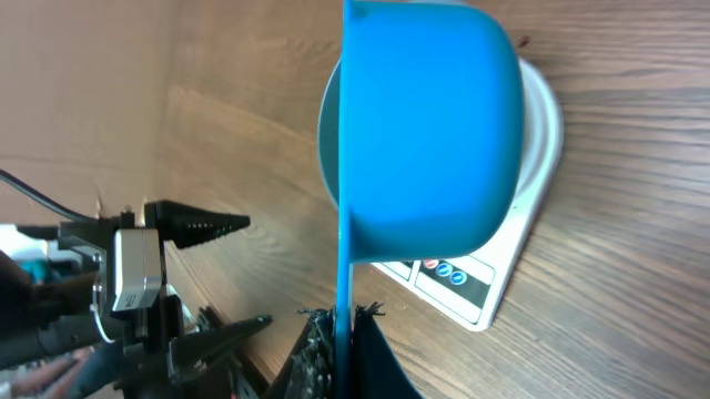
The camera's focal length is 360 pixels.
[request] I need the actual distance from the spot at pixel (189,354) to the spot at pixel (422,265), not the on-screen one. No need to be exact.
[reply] Approx. 20 centimeters.
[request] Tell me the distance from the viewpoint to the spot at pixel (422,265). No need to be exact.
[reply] Approx. 33 centimeters.
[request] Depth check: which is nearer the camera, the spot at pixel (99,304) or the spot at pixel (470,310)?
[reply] The spot at pixel (99,304).
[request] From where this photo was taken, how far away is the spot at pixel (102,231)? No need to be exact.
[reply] Approx. 23 centimeters.
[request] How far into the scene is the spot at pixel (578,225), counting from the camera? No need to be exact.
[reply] Approx. 26 centimeters.
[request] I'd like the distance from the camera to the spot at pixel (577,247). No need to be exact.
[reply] Approx. 26 centimeters.
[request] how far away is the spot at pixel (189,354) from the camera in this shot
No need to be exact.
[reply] Approx. 26 centimeters.
